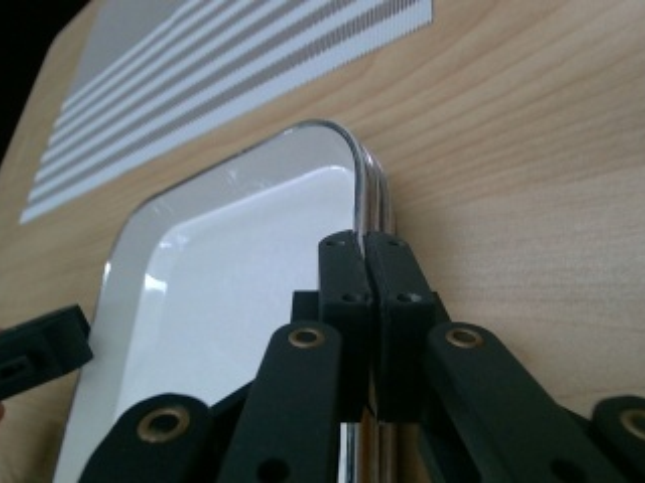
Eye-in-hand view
Between point (404, 389) and the tray seen at (230, 250), how far is it?
About 13.0 centimetres.
Between point (492, 260) and point (265, 254), how far is it?
About 9.0 centimetres.
Between point (412, 230) and point (273, 226), how far is it?
About 6.0 centimetres.
Between point (456, 290) and point (148, 117), how far is it?
About 27.7 centimetres.
How far away from the viewer does point (456, 290) sit?
About 13.1 centimetres.
Tell me the distance from the viewpoint to point (265, 254).
About 17.9 centimetres.
